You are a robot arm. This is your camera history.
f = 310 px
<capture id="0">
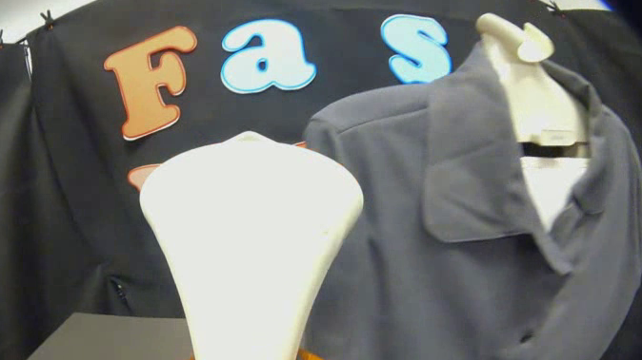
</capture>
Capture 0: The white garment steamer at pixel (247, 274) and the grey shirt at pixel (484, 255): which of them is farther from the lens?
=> The grey shirt is further away.
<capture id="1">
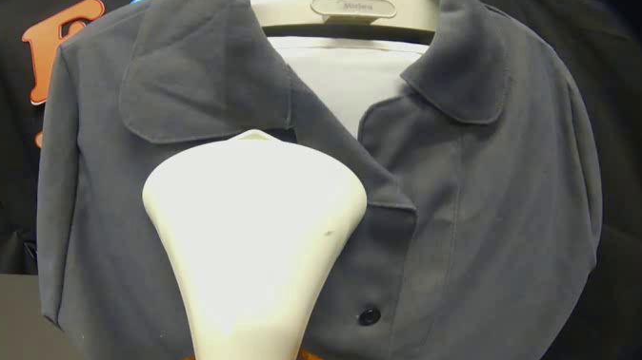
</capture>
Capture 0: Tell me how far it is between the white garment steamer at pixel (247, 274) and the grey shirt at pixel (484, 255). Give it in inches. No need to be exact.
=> Around 7 inches.
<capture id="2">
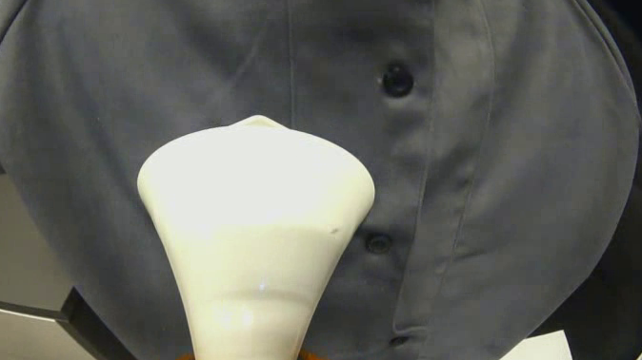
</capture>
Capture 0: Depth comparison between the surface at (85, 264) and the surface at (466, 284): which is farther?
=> The more distant is the surface at (85, 264).
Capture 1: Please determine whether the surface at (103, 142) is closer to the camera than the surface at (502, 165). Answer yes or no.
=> yes
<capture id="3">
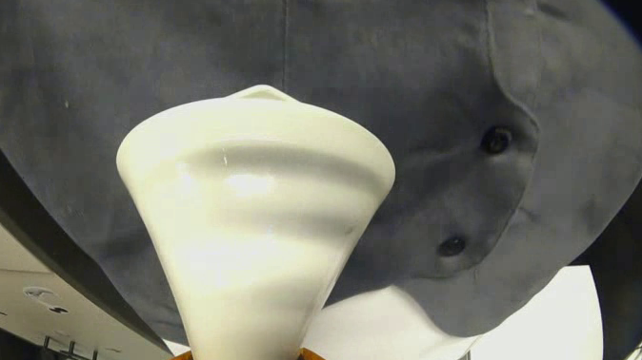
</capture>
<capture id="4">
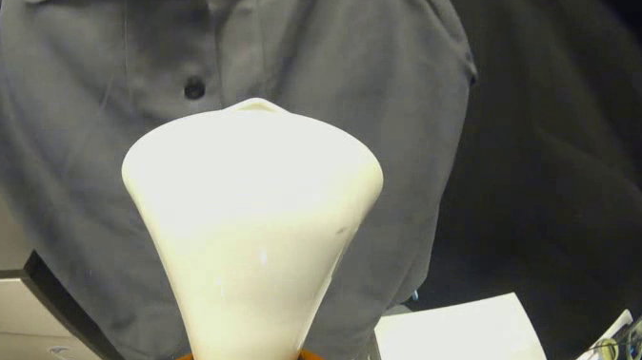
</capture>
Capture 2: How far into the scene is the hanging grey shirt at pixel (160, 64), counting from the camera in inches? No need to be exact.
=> 5 inches, roughly.
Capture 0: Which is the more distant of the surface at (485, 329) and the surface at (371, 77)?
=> Looks like the surface at (371, 77).
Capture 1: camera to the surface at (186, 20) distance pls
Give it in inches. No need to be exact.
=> 5 inches from the camera.
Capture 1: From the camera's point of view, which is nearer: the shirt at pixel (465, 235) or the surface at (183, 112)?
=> I'd say the surface at (183, 112).
